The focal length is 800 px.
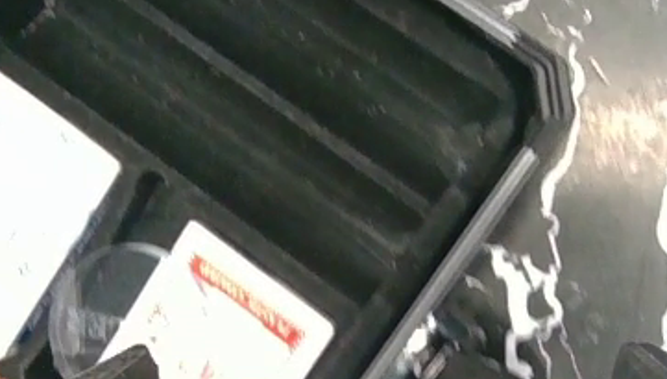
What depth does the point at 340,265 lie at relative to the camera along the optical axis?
0.947 feet

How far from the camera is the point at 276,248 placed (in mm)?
291

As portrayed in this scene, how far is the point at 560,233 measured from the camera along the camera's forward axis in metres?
0.285

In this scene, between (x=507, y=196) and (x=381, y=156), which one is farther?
(x=381, y=156)

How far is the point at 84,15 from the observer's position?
321 millimetres

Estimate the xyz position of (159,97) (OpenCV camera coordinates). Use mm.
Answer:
(-64, -34, 311)

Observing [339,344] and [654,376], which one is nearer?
[654,376]

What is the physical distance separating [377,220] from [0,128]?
0.482 ft

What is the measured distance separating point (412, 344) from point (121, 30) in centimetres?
16.4

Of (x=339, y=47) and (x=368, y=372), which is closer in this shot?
(x=368, y=372)

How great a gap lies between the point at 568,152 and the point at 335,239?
0.089 m

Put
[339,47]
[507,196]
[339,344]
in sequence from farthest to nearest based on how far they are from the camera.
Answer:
1. [339,47]
2. [339,344]
3. [507,196]

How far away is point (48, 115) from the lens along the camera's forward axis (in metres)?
0.308

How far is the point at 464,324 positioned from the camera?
0.844ft

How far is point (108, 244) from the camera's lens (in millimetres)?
312

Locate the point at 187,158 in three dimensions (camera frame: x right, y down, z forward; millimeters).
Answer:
(-53, -11, 304)

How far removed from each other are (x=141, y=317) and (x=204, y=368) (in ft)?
0.097

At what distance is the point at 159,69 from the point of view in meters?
0.312

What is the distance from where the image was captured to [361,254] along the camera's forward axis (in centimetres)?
29.0

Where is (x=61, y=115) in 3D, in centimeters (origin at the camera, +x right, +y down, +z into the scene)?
(-10.1, -2.7, 31.3)

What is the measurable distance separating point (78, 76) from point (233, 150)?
68 mm

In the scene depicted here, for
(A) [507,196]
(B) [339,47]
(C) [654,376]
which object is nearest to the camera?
(C) [654,376]
